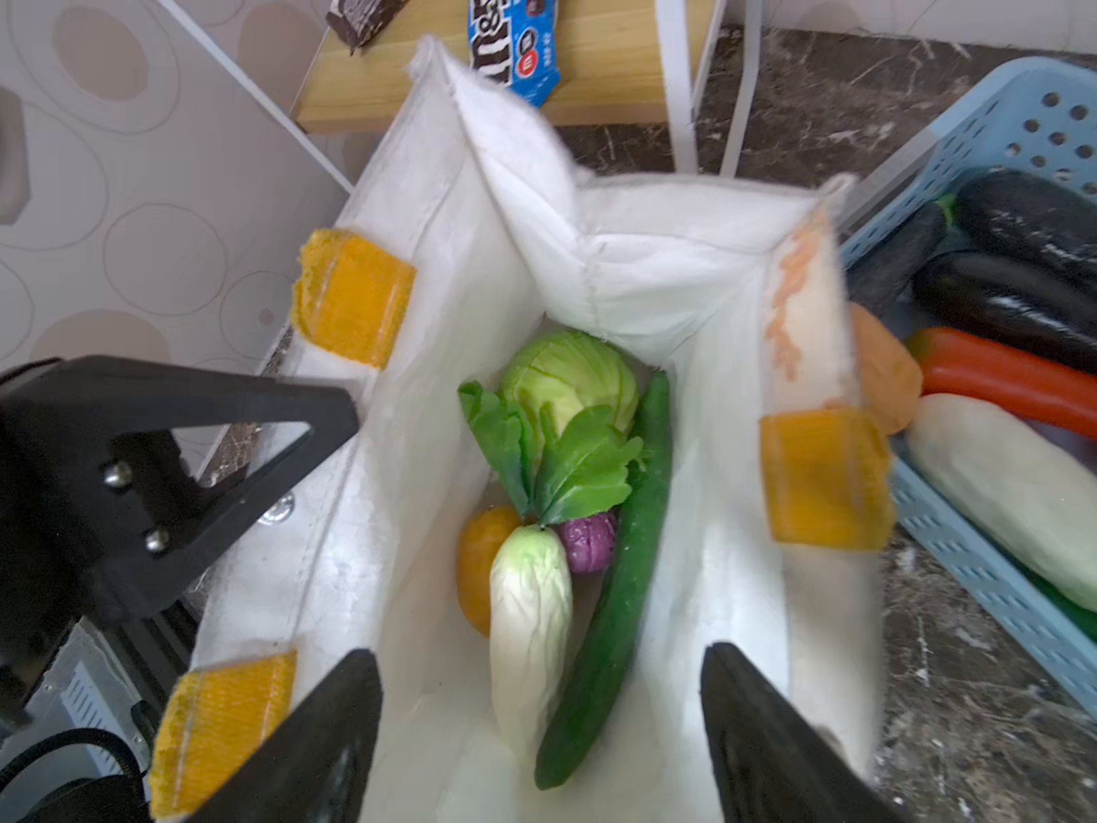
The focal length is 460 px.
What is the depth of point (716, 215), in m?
0.150
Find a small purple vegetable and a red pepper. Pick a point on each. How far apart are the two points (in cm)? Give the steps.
Small purple vegetable: at (585, 535), depth ≈ 27.5 cm
Red pepper: at (1038, 389), depth ≈ 25.8 cm
Offset in the image plane ≈ 26.6 cm
Depth offset = 27.5 − 25.8 = 1.7 cm
Distance = √(offset in the image plane² + depth offset²) = √(26.6² + 1.7²) = 26.7 cm
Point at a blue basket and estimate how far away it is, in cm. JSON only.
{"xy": [1052, 121], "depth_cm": 26.4}
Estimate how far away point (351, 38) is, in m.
0.326
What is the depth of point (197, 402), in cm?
13.3
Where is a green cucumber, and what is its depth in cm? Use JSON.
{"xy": [594, 681], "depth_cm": 25.0}
